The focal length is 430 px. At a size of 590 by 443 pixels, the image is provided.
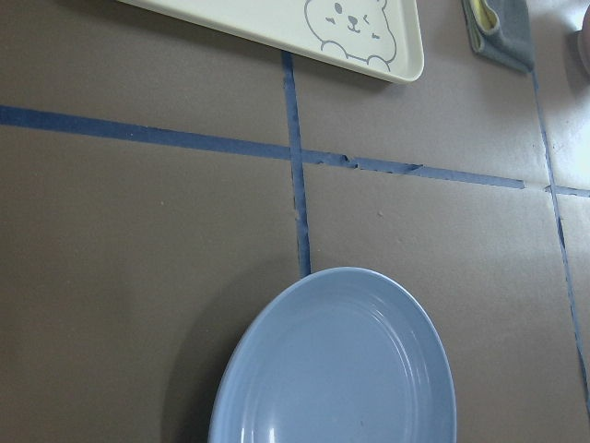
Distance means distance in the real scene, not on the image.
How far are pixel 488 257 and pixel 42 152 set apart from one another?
0.389m

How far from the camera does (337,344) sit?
29.7cm

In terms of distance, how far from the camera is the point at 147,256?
236 millimetres

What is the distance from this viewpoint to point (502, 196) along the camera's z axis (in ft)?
1.515

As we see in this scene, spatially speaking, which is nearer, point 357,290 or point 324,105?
point 357,290

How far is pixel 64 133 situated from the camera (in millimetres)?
222

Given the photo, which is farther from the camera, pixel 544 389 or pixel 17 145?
pixel 544 389

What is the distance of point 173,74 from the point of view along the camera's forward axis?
262 millimetres

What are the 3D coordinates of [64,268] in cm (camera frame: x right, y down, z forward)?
(-11.4, 2.2, 21.2)

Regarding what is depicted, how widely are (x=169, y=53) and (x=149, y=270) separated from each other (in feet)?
0.437

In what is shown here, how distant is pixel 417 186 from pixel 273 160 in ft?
0.490

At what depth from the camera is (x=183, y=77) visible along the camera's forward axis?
0.872ft

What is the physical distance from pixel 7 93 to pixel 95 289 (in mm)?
105

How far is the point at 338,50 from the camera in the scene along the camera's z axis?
0.346m

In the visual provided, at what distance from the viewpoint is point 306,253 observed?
29.9 cm

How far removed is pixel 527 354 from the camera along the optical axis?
1.447ft

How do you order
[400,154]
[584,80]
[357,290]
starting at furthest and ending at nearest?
1. [584,80]
2. [400,154]
3. [357,290]

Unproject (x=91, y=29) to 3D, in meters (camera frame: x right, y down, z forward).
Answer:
(-0.113, -0.108, 0.238)

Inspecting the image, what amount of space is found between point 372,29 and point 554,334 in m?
0.382

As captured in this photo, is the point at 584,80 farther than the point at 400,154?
Yes

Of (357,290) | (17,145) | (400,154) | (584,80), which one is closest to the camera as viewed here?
(17,145)

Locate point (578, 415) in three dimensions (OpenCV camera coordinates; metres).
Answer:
(0.320, 0.217, 0.481)

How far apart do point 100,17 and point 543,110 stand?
535 millimetres
